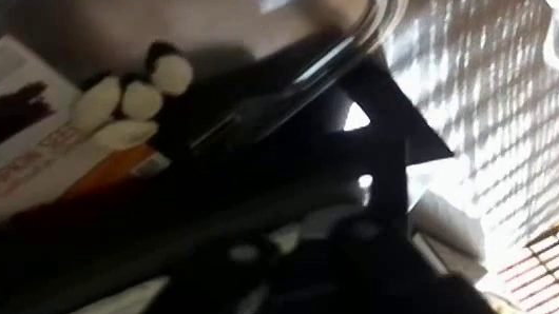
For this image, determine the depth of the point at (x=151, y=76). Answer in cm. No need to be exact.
24 cm.
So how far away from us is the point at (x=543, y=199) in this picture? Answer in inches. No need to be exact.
23 in.
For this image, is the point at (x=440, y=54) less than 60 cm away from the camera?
Yes.
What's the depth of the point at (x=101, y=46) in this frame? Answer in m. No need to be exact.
0.22 m.
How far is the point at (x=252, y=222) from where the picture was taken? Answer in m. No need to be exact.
0.28 m.
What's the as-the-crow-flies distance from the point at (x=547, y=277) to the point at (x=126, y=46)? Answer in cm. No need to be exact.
109 cm.
